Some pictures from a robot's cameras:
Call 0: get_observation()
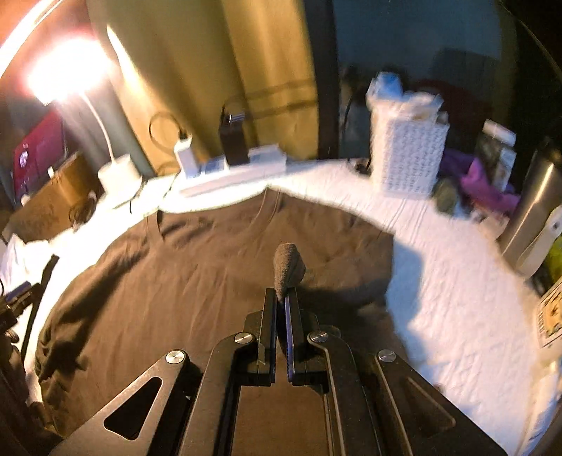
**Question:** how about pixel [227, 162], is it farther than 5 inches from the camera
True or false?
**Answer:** True

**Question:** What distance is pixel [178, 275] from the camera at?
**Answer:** Approximately 8.9 inches

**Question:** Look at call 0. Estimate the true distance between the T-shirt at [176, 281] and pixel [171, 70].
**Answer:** Approximately 12.5 inches

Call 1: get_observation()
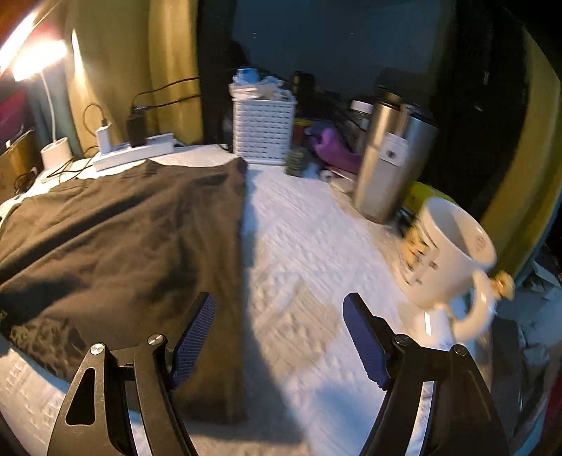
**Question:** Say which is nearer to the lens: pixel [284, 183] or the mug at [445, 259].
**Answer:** The mug at [445, 259]

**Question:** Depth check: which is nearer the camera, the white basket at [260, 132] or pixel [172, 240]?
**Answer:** Pixel [172, 240]

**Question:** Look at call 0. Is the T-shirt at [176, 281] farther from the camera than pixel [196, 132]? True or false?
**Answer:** False

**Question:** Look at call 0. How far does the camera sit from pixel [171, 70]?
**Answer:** Approximately 9.1 inches

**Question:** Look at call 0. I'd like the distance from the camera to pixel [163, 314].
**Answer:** Approximately 7.7 inches

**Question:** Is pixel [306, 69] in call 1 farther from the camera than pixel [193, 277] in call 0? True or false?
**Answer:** True

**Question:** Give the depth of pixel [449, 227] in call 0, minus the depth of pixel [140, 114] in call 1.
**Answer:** -3.4 inches

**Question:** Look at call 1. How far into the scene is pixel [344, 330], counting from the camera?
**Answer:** Approximately 6.4 inches

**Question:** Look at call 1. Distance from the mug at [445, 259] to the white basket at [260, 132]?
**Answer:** Approximately 12.3 inches

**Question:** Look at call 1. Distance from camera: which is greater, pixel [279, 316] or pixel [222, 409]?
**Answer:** Pixel [279, 316]

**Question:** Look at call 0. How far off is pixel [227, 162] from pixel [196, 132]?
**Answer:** Approximately 3.4 inches

